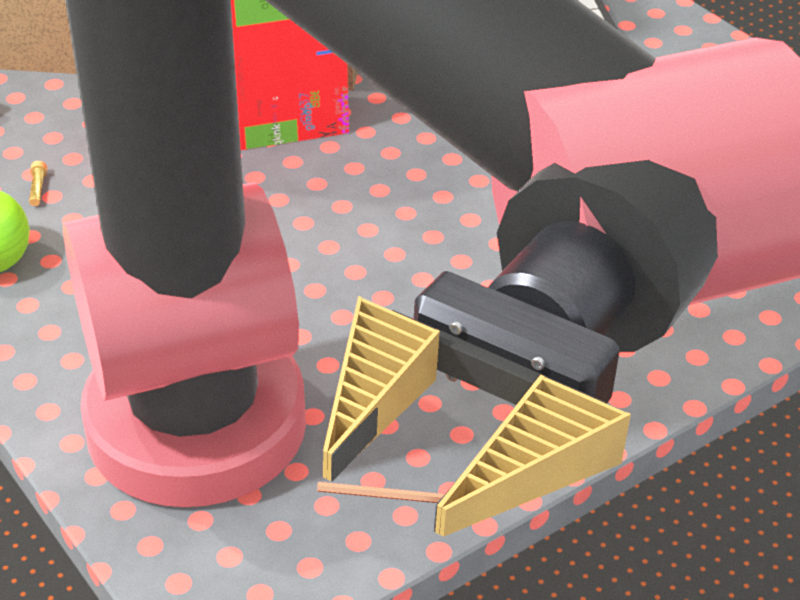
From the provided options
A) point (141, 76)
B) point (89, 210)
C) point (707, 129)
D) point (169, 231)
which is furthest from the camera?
point (89, 210)

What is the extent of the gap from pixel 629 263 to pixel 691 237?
0.03m

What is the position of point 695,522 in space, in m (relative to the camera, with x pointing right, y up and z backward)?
(0.399, -0.301, -2.145)

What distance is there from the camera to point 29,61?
1.31 m

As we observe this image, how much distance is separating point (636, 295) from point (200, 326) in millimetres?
337

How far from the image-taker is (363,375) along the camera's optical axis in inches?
22.06

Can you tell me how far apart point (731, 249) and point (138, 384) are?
15.49 inches

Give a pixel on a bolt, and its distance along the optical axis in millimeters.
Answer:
(37, 181), 1191 millimeters

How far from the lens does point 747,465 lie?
2.22 metres

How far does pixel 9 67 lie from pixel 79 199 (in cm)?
19.5

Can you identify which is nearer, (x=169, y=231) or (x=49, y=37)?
(x=169, y=231)

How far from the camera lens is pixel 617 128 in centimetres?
62.3

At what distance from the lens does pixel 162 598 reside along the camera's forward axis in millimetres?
910

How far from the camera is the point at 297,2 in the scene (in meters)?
0.67

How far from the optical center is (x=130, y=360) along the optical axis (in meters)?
0.89

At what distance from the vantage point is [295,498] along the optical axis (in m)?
0.97

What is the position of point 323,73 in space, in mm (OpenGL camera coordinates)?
(-58, 173, -1209)

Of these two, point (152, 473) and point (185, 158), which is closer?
point (185, 158)
